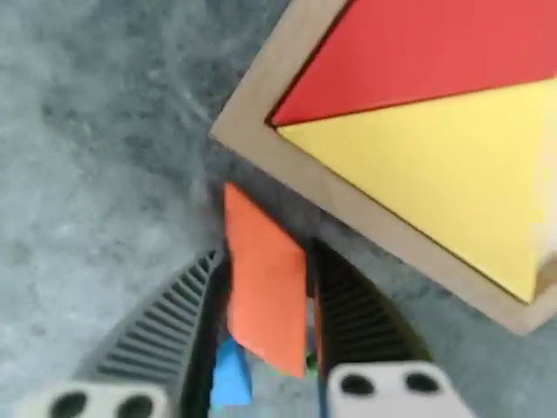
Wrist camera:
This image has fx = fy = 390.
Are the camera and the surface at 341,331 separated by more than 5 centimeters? Yep
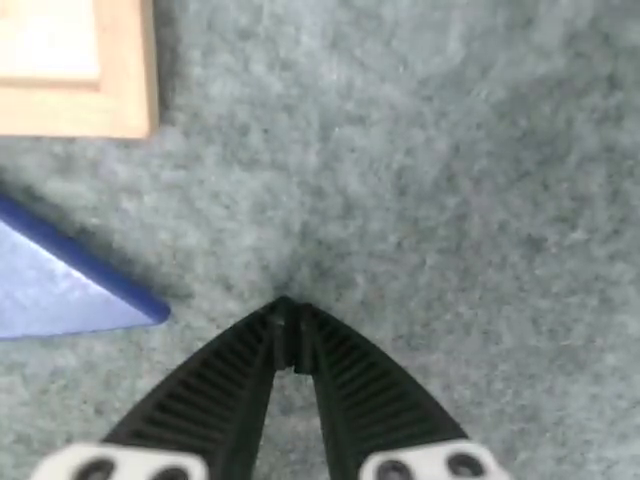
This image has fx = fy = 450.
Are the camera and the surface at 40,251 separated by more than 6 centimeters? Yep
